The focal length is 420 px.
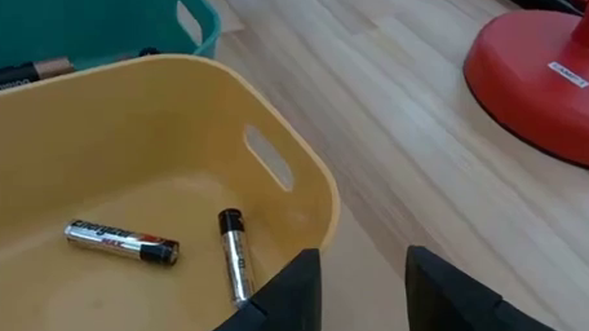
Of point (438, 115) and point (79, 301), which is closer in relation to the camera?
point (79, 301)

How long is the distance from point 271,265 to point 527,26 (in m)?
0.253

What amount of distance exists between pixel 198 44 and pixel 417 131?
0.130 meters

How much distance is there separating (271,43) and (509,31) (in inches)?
6.38

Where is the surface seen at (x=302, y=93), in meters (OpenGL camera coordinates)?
(0.005, 0.043, -0.258)

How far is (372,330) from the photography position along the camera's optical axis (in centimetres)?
16.0

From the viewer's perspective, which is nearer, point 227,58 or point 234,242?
point 234,242

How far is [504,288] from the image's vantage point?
17.8cm

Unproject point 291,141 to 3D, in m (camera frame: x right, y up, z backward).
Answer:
(-0.001, 0.008, -0.143)

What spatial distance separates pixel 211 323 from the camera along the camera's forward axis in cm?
15.3

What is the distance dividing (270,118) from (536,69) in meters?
0.193

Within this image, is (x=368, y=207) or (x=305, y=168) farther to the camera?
(x=368, y=207)

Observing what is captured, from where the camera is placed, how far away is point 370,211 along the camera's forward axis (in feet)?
0.659

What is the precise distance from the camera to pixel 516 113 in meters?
0.247

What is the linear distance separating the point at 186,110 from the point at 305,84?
0.104 metres

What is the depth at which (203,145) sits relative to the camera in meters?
0.186

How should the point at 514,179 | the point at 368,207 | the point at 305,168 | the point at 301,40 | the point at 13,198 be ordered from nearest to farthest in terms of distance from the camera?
the point at 305,168 < the point at 13,198 < the point at 368,207 < the point at 514,179 < the point at 301,40

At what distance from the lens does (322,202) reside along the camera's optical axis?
131 mm

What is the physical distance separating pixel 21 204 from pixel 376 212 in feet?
0.486

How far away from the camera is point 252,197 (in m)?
0.177

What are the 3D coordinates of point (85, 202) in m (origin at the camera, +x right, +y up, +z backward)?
(-0.086, -0.015, -0.177)

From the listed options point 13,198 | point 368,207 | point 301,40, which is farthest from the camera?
point 301,40

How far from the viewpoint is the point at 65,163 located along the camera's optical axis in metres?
0.164
